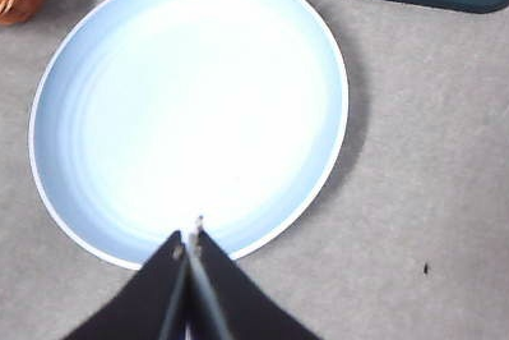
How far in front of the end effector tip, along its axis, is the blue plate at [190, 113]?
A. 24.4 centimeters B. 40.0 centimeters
A. 24.4 centimeters
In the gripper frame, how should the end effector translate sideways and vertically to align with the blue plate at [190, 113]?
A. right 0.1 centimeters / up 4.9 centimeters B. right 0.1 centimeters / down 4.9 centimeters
B. right 0.1 centimeters / down 4.9 centimeters
